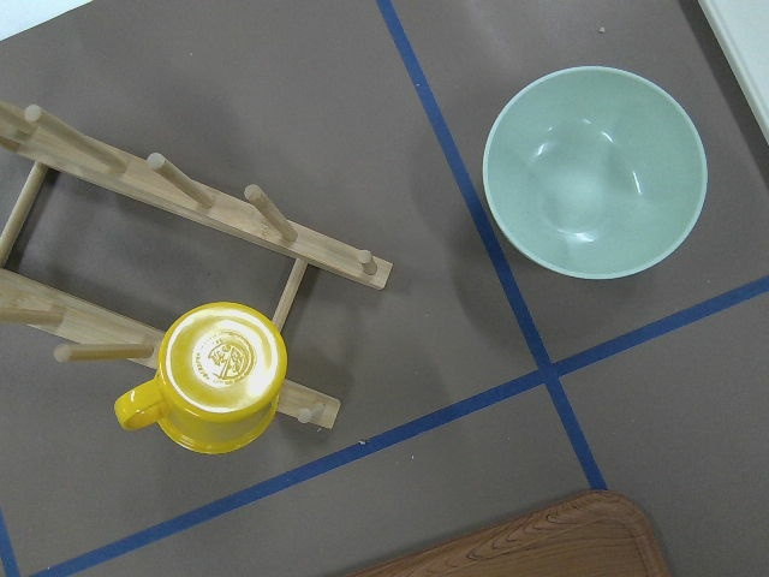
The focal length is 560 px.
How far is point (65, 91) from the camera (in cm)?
43.3
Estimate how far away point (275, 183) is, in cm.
41.1
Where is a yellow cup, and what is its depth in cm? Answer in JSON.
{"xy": [222, 360], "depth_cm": 29.3}
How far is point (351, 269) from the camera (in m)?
0.374
